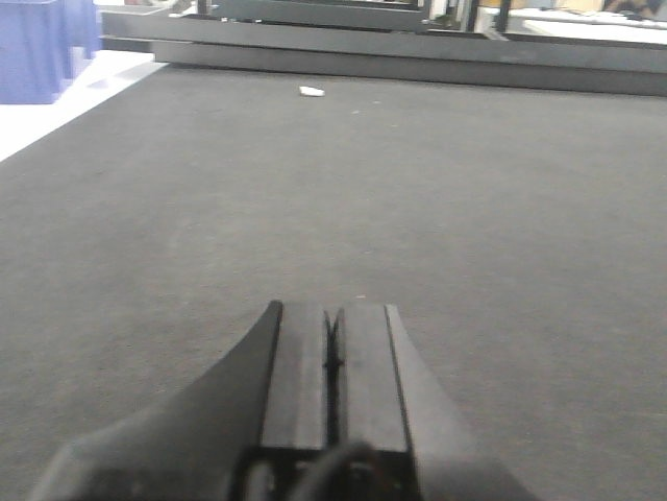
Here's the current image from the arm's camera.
The blue plastic bin at column 38, row 46 is how far from the camera? Round it. Answer in a sentence.
Answer:
The blue plastic bin at column 38, row 46 appears at a camera distance of 75 cm.
What is the distance between the camera and pixel column 341, row 287? Round it. Answer in a sentence.
Answer:
The picture puts pixel column 341, row 287 at a depth of 36 cm.
So which is further, pixel column 323, row 97 or pixel column 545, row 177? Answer in a sentence.
Answer:
Of the two, pixel column 323, row 97 and pixel column 545, row 177, the farther is pixel column 323, row 97.
Which is further into the scene, pixel column 198, row 140 or pixel column 349, row 276? Answer in a sentence.
Answer:
Between pixel column 198, row 140 and pixel column 349, row 276, the more distant from the lens is pixel column 198, row 140.
